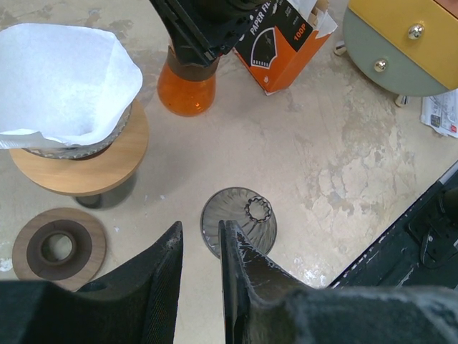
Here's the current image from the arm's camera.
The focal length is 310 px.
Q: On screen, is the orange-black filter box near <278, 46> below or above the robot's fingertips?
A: Above
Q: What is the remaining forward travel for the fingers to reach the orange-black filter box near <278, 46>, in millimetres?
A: Approx. 370 millimetres
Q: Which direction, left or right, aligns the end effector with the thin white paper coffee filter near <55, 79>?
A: Left
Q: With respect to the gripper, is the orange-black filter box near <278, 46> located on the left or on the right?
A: Right
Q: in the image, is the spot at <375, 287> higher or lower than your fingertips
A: Lower
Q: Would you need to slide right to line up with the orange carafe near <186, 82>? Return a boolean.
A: False
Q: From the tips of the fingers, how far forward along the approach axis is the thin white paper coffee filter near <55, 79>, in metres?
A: Approx. 0.133 metres
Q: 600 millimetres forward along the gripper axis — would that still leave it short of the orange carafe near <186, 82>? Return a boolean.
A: False
